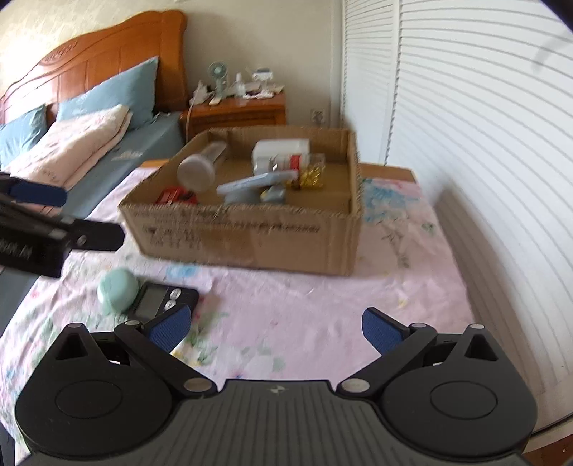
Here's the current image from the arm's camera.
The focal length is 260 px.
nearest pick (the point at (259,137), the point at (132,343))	The point at (132,343)
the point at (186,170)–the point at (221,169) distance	10 centimeters
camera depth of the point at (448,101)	38 centimeters
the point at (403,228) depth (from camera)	31 centimeters
